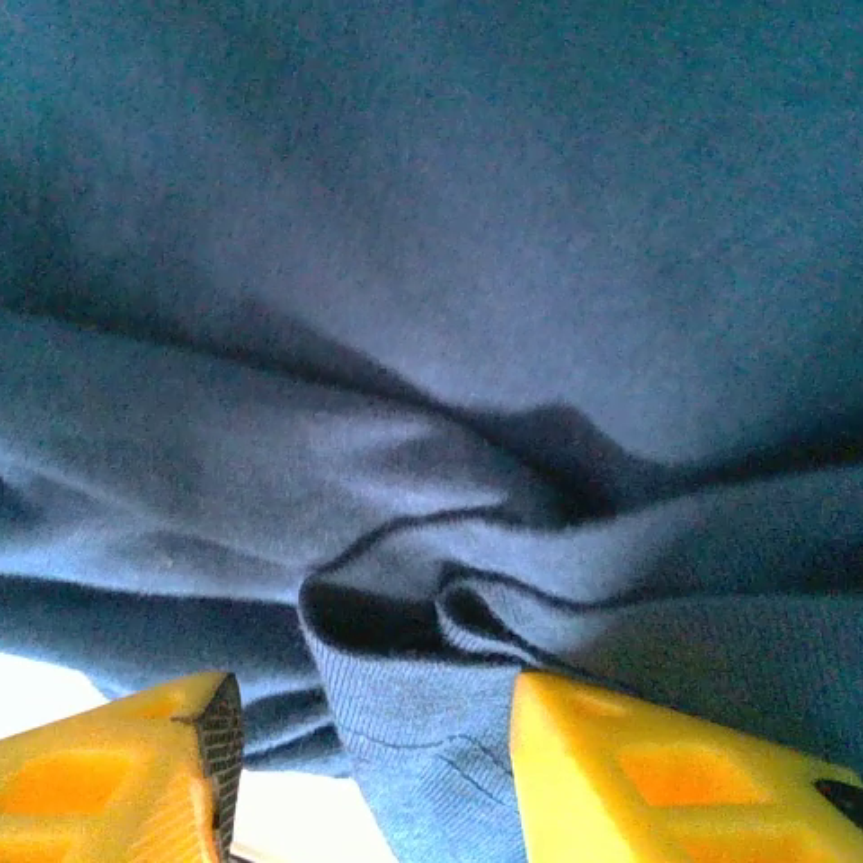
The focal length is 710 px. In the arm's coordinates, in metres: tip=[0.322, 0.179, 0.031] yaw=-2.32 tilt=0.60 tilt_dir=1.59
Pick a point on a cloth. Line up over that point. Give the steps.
Cloth: at (373, 358)
Spot straight below the gripper: (376, 704)
Gap right in the image ≈ -0.010 m
Gap up in the image ≈ 0.041 m
Image right, in the arm's axes = (cos(yaw), sin(yaw)) = (cos(-2.32), sin(-2.32)) = (-0.681, -0.732)
Image up, in the arm's axes = (-sin(yaw), cos(yaw)) = (0.732, -0.681)
Move = gap right × image right + gap up × image up = -0.010 × (-0.681, -0.732) + 0.041 × (0.732, -0.681) = (0.037, -0.021) m
New position = tip + move = (0.322, 0.179) + (0.037, -0.021) = (0.359, 0.158) m
Distance to move = √(0.037² + (-0.021)²) = 0.043 m
Lined up before the move (within 0.02 m)? 0.043 ≥ 0.02, so no
